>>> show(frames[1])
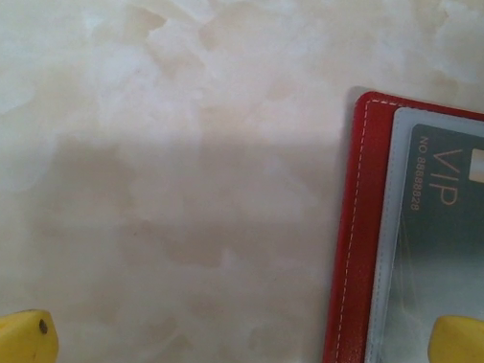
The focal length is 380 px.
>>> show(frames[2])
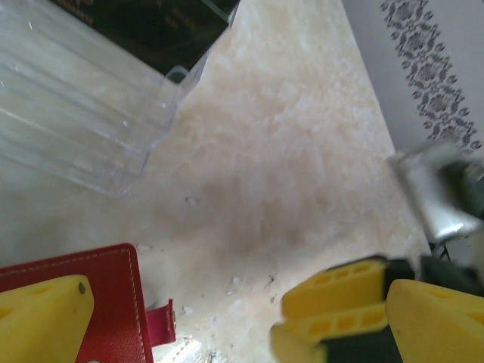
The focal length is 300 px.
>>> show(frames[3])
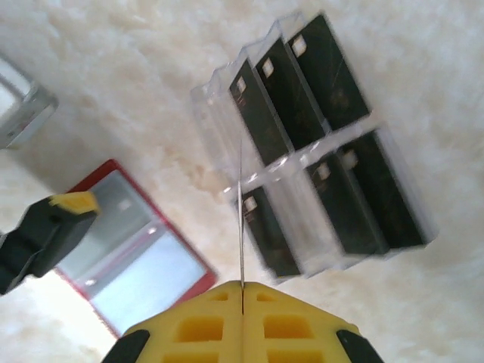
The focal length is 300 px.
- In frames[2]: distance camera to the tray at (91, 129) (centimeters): 19.5
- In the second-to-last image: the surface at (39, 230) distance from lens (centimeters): 16.3
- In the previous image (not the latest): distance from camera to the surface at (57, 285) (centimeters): 8.2
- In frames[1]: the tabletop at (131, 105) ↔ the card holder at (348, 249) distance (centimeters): 8.6
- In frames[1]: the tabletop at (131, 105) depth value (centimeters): 12.6
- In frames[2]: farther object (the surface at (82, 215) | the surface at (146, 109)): surface at (146, 109)
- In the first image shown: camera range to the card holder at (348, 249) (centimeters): 12.2
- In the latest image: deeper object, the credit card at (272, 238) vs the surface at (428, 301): surface at (428, 301)
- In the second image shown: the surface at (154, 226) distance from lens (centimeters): 20.6
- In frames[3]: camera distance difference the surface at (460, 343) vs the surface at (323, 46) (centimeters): 8.9
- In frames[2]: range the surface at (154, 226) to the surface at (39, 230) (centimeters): 6.8
